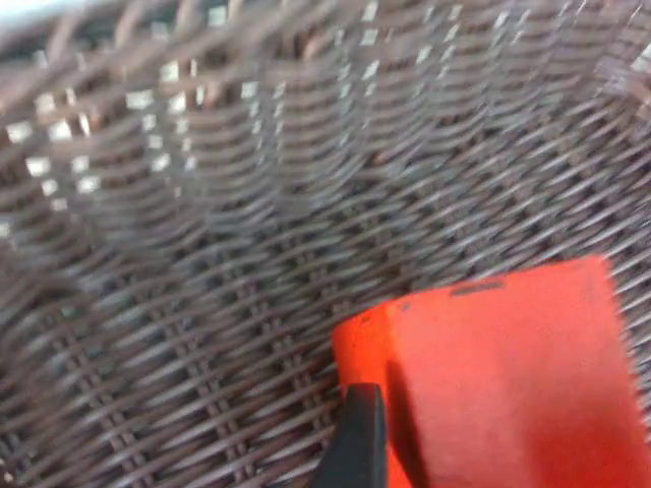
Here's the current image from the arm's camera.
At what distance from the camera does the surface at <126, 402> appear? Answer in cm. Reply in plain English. I'd say 15.6 cm.
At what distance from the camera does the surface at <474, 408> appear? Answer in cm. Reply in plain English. I'd say 11.9 cm.
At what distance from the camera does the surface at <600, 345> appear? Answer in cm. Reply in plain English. I'd say 12.7 cm.
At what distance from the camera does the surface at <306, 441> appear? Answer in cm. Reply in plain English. I'd say 16.3 cm.
